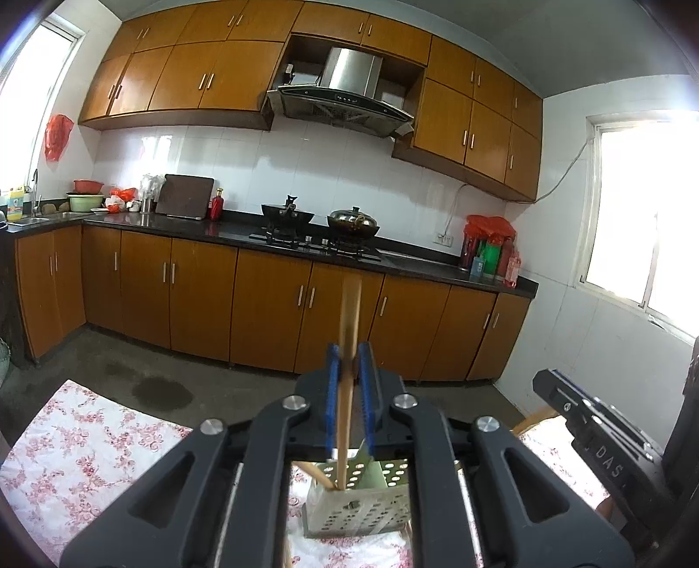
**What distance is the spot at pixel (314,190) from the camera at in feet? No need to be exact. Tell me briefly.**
Maybe 6 feet.

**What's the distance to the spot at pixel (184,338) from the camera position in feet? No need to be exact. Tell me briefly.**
Roughly 4 feet.

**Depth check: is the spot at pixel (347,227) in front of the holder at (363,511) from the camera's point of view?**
no

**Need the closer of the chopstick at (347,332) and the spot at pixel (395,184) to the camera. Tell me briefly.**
The chopstick at (347,332) sits closer.

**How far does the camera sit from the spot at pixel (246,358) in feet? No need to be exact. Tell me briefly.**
It's roughly 5 feet from the lens.

